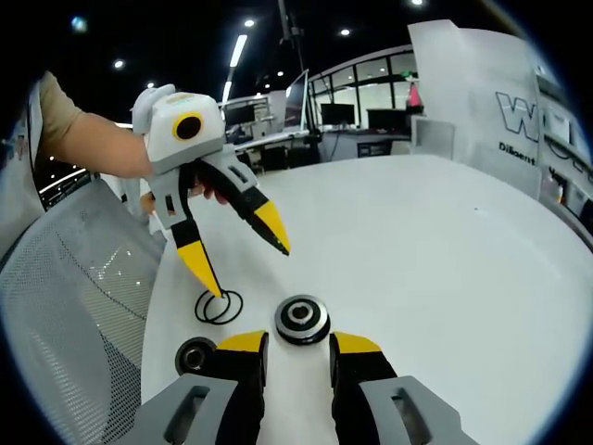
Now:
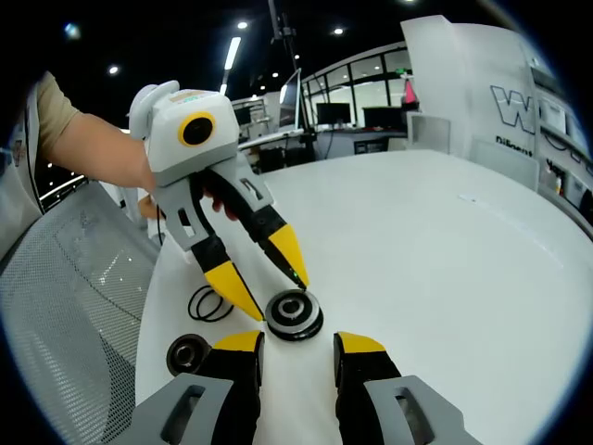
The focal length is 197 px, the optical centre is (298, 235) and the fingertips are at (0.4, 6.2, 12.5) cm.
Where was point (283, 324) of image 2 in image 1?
[293, 329]
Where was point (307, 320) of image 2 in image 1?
[316, 325]
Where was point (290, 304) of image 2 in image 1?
[299, 309]
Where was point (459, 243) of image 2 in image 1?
[459, 251]
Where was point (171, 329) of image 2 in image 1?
[177, 330]
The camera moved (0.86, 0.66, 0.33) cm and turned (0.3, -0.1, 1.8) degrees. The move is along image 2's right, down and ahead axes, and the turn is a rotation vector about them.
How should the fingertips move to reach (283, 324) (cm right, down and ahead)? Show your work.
In image 1: (293, 329)
Lens distortion: too large to triangulate
Depth by eye ≈ 13.0 cm
Right of the camera ≈ -1.1 cm
Down from the camera ≈ 6.4 cm
From the fingertips = (right, down, depth) - fingertips = (-1.1, 6.4, 13.0) - (0.4, 6.2, 12.5) = (-1.5, 0.2, 0.5) cm
If I closed now, would that point be between the fingertips? yes
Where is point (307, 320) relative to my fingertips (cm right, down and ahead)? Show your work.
In image 1: (316, 325)
Lens distortion: too large to triangulate
Depth by eye ≈ 12.9 cm
Right of the camera ≈ 0.6 cm
Down from the camera ≈ 6.0 cm
From the fingertips = (right, down, depth) - fingertips = (0.6, 6.0, 12.9) - (0.4, 6.2, 12.5) = (0.2, -0.2, 0.4) cm
If I closed now, would that point be between the fingertips? yes
